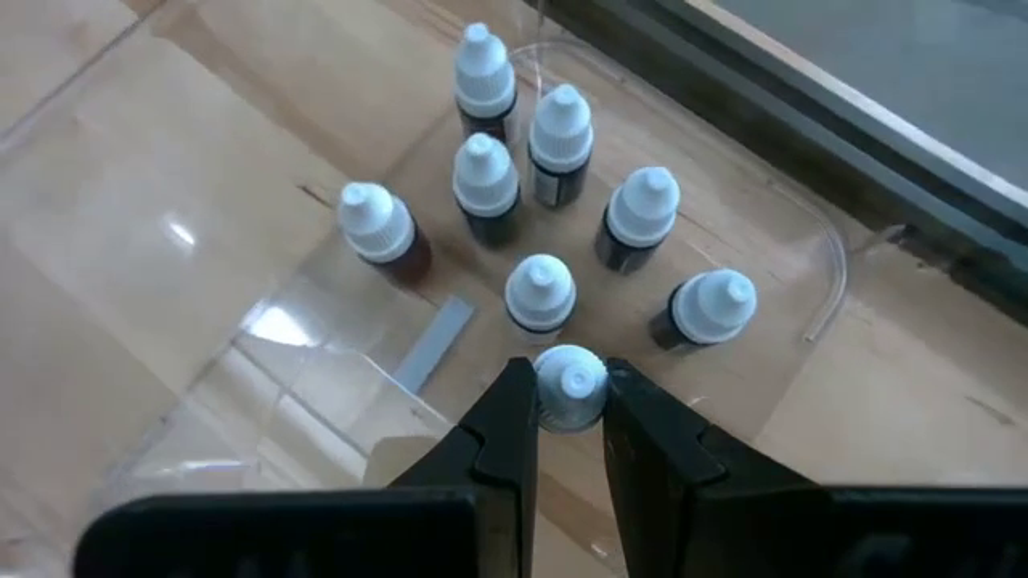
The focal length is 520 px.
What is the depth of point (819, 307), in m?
0.169
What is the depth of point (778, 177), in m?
0.177
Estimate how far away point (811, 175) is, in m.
0.172
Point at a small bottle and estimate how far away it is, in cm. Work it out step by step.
Location: (636, 223)
Edge pixels: (609, 205), (667, 233)
Size in the image = √((667 - 609)² + (233 - 205)²) = 64 px
True size ≈ 1.7 cm
Depth = focal length × true size / size in the image = 520 × 1.7 / 64 = 13.8 cm
